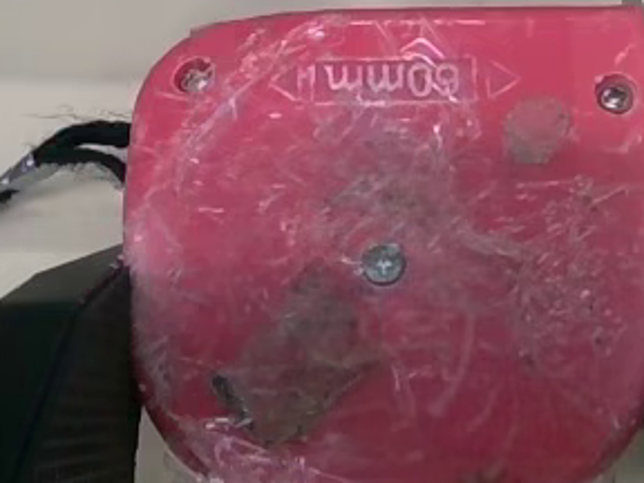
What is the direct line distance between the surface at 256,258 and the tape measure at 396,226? Around 1.5 cm
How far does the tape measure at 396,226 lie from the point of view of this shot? Around 9.0 cm
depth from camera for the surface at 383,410 Around 8.7 cm
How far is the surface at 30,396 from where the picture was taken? Around 6.8 cm
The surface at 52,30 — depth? Around 11.7 cm
